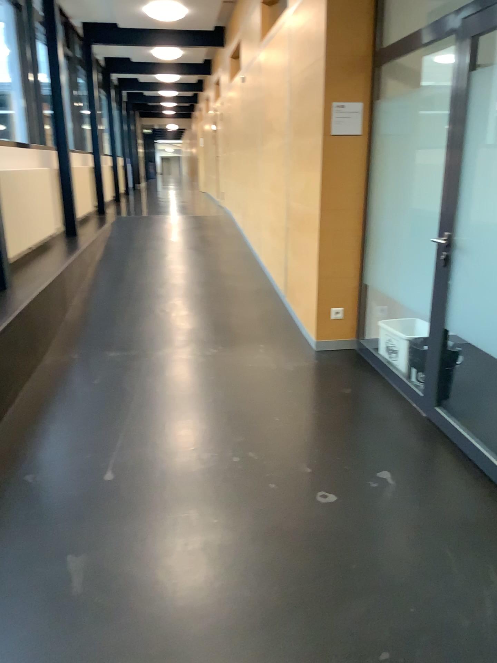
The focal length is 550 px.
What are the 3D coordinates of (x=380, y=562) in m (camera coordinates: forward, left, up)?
(1.97, -0.48, -0.85)

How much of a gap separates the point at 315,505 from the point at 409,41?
8.35 ft

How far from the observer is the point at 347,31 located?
3.62 metres

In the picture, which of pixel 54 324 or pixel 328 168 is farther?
pixel 54 324

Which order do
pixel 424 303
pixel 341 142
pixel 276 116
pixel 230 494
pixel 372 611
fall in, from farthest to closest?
pixel 276 116 > pixel 341 142 > pixel 424 303 > pixel 230 494 > pixel 372 611

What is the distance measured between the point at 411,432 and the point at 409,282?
0.97 meters

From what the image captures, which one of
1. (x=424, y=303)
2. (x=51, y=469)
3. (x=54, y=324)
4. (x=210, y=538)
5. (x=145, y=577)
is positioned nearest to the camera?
(x=145, y=577)

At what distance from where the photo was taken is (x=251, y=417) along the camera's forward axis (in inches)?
123

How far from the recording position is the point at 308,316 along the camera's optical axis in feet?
13.9

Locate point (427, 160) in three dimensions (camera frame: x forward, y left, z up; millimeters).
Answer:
(3299, -1078, 981)

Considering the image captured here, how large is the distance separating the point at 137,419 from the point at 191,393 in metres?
0.45

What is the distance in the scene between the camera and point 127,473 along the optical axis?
8.31 ft

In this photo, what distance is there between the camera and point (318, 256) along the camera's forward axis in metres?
3.98

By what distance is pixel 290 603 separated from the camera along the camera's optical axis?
178 cm

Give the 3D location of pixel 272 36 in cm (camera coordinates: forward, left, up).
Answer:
(487, -22, 255)

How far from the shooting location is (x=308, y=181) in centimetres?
406

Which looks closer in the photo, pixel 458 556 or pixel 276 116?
pixel 458 556

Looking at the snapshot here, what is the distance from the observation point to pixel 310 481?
2482 millimetres

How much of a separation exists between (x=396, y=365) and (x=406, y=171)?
127 cm

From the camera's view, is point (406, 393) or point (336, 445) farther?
point (406, 393)

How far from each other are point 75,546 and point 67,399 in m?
1.41

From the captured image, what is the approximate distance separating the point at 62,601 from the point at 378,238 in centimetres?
313

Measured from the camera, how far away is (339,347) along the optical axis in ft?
13.7
